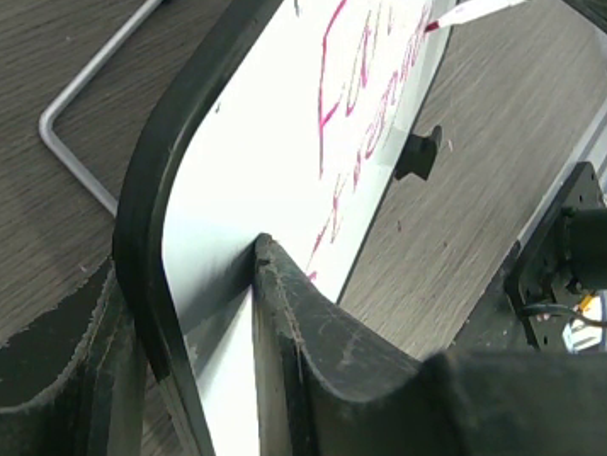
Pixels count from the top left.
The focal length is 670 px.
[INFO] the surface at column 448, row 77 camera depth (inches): 18
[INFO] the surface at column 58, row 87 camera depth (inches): 9
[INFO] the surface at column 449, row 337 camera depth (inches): 17
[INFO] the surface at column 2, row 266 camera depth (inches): 8
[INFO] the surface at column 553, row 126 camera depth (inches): 23
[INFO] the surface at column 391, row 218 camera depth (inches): 15
